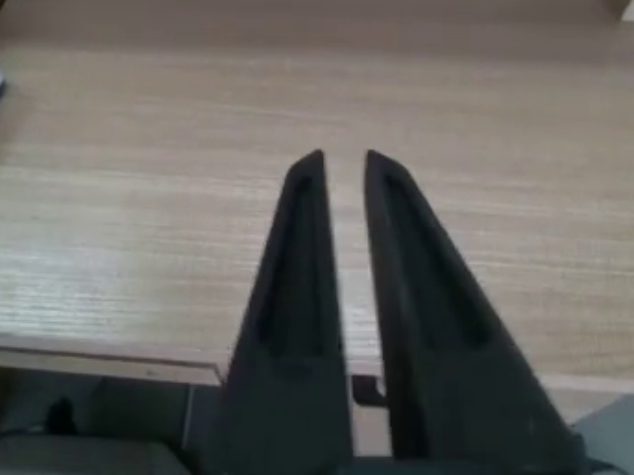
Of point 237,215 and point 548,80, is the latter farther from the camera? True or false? True
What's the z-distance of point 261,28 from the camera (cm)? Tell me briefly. Roughly 55.3 centimeters.
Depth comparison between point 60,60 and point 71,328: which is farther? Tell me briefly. It would be point 60,60.
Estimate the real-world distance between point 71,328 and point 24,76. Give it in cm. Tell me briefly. 24.9 centimeters or so.
